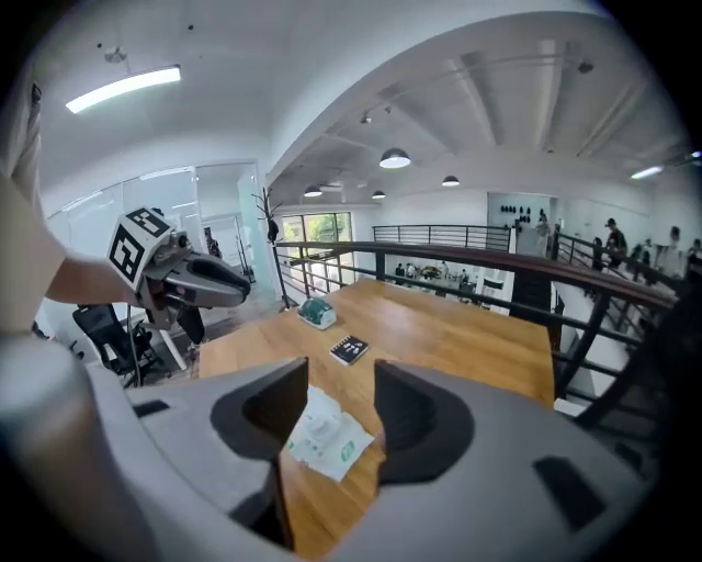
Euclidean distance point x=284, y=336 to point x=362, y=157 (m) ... 5.48
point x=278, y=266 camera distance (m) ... 2.16
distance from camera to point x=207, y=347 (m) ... 0.52
